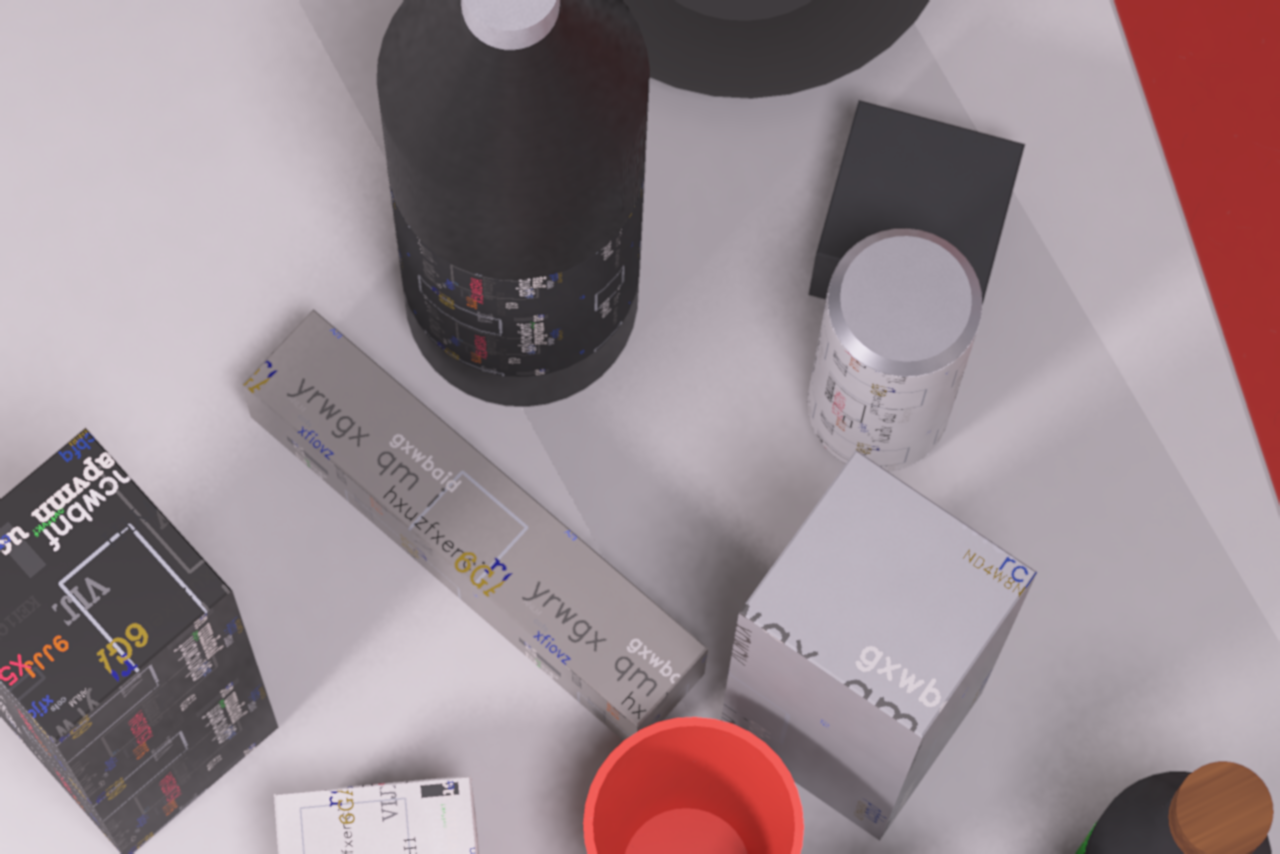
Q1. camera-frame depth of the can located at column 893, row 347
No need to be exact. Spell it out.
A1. One hundred forty-one centimetres

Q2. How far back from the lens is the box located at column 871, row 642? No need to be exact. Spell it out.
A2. One hundred thirty-two centimetres

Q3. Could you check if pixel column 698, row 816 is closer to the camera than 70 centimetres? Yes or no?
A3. No

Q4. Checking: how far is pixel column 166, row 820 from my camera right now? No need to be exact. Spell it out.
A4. One hundred forty-nine centimetres

